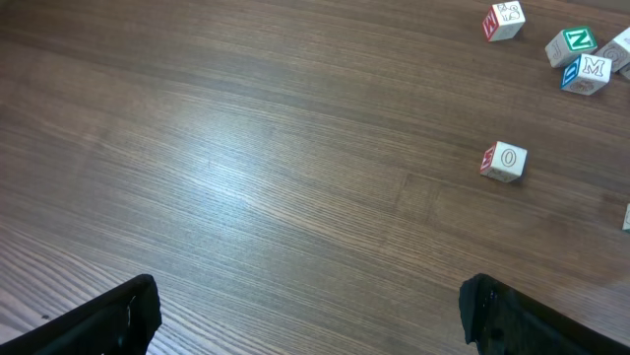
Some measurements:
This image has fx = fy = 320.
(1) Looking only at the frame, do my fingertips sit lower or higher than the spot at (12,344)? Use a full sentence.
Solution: In the frame, the fingertips appear higher than the spot at (12,344).
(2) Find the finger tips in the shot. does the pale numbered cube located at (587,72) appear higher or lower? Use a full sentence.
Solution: In the shot, the pale numbered cube located at (587,72) appears higher than the finger tips.
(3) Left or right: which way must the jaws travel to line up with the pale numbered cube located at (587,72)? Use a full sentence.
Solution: Relative to the end effector, the pale numbered cube located at (587,72) falls on the right.
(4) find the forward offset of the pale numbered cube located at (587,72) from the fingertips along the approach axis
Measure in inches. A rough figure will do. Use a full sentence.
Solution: The forward offset of the pale numbered cube located at (587,72) from the gripper's fingertips along the approach axis is 12 inches.
